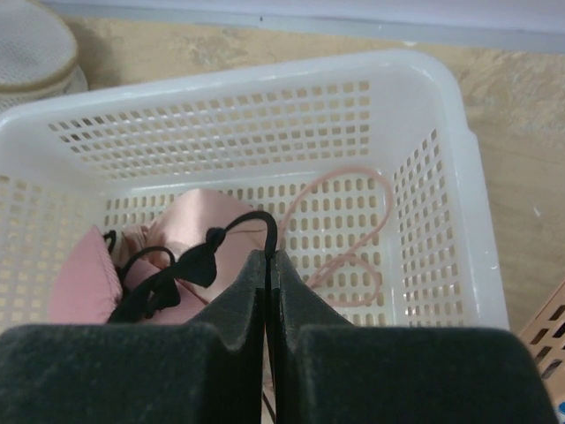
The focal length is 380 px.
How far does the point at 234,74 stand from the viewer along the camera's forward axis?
10.21 inches

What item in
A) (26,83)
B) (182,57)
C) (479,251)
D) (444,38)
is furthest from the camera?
(182,57)

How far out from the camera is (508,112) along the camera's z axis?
1.067 ft

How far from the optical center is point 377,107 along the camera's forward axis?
27.0 cm

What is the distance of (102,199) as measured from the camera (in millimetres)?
362

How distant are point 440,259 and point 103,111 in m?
0.255

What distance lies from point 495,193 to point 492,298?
14.7 centimetres

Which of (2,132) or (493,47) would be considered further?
(493,47)

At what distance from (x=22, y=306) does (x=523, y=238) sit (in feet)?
1.281

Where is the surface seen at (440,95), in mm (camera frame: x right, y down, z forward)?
(93, -68, 227)

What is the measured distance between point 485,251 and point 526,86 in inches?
8.23

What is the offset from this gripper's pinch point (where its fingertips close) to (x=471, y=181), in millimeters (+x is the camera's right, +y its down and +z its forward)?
(108, -34, 60)

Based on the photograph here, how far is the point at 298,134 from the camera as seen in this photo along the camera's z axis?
0.301m

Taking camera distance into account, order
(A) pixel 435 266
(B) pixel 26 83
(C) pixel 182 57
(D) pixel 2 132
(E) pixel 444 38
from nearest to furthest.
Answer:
(A) pixel 435 266
(D) pixel 2 132
(B) pixel 26 83
(E) pixel 444 38
(C) pixel 182 57

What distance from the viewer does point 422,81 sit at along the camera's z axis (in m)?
0.235

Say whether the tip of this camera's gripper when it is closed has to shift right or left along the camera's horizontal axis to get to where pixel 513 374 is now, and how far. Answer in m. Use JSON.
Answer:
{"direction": "right", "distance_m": 0.025}

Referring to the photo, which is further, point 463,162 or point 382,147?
point 382,147

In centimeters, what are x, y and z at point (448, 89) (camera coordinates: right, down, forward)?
(9.7, -7.2, 22.6)

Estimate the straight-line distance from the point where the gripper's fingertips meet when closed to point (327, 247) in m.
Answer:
0.170

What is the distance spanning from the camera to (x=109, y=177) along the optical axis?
0.350m

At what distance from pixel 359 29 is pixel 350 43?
19 mm

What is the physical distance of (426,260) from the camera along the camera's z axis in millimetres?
250

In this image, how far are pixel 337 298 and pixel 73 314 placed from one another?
0.189m

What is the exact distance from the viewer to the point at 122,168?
33.9 cm

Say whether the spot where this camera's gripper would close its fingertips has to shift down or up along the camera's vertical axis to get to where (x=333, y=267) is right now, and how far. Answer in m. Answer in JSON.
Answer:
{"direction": "down", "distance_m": 0.026}

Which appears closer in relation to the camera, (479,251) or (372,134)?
(479,251)

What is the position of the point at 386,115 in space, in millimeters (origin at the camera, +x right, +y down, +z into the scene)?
(73, -68, 273)
